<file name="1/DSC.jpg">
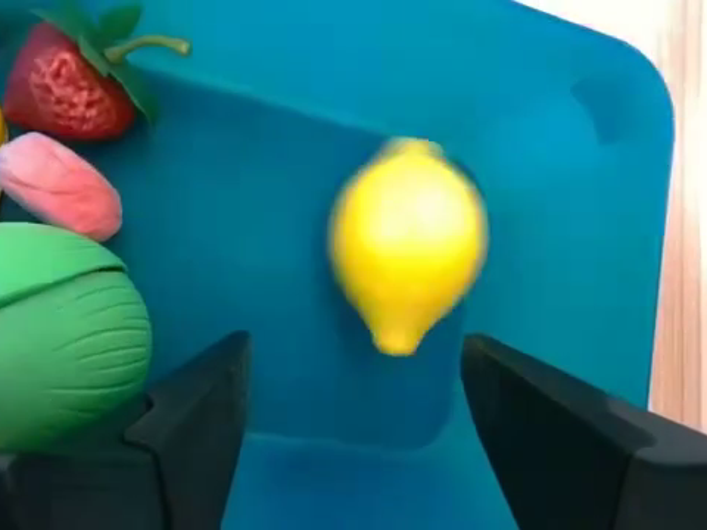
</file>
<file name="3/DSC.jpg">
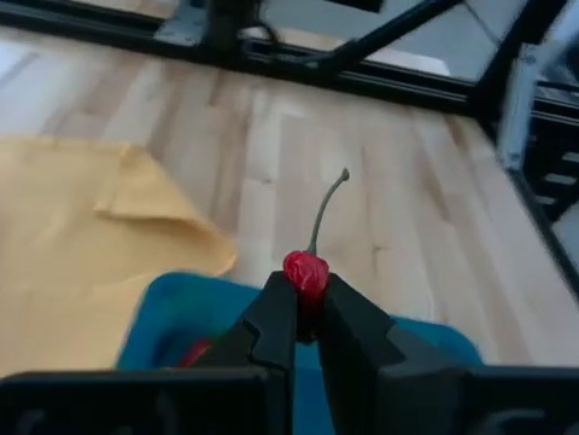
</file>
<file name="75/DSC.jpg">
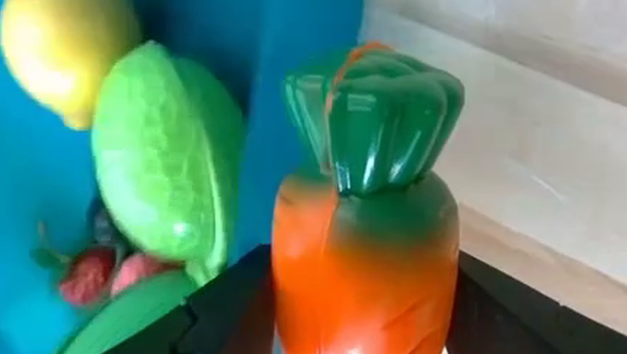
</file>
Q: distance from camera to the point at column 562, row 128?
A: 134 mm.
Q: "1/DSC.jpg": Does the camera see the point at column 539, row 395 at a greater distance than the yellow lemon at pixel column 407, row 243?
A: no
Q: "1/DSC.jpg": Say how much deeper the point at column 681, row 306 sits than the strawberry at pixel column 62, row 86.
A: 97 mm farther.
